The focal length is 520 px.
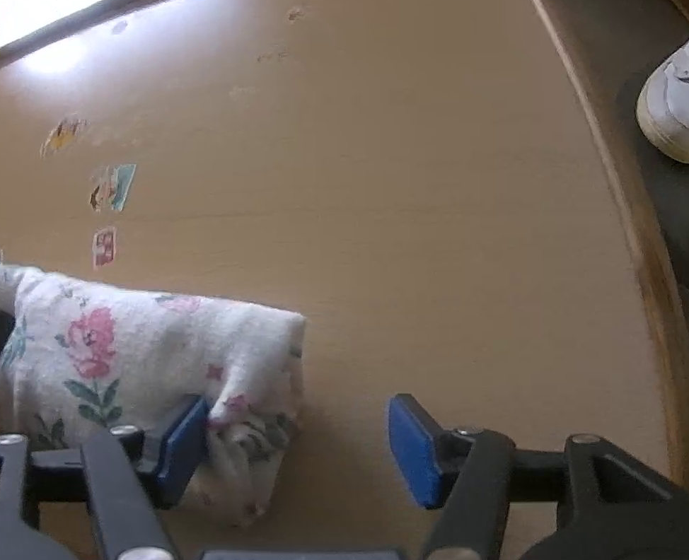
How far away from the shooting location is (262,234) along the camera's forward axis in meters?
0.22

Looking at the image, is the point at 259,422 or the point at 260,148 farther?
the point at 260,148

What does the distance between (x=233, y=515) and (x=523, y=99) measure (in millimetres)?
203

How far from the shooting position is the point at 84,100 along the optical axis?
0.937 ft

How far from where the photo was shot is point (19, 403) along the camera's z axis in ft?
0.53

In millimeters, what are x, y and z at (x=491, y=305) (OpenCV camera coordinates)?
(53, 9, 185)

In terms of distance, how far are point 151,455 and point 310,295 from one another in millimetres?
113

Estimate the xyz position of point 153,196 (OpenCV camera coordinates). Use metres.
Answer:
(-0.090, -0.040, 0.238)

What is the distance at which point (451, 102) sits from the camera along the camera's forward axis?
0.738 feet

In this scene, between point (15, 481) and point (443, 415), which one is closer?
point (15, 481)

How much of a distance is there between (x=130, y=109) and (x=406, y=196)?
0.554 ft

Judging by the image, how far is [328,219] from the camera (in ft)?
0.70

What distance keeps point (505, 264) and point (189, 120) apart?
0.561 ft

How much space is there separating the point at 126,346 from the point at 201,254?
67 millimetres

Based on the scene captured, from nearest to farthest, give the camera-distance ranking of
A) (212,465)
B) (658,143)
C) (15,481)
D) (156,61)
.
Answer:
(15,481), (212,465), (156,61), (658,143)

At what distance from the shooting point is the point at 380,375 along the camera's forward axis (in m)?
0.18

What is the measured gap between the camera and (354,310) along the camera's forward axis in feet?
0.64

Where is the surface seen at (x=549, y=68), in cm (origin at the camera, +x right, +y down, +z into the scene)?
(9.9, -9.9, 22.3)

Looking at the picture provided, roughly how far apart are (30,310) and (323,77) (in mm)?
172

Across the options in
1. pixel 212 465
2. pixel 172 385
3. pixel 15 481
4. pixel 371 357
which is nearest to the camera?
pixel 15 481

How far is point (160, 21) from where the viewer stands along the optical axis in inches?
11.87

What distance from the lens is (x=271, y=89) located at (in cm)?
25.0

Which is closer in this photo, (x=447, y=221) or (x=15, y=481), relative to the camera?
(x=15, y=481)
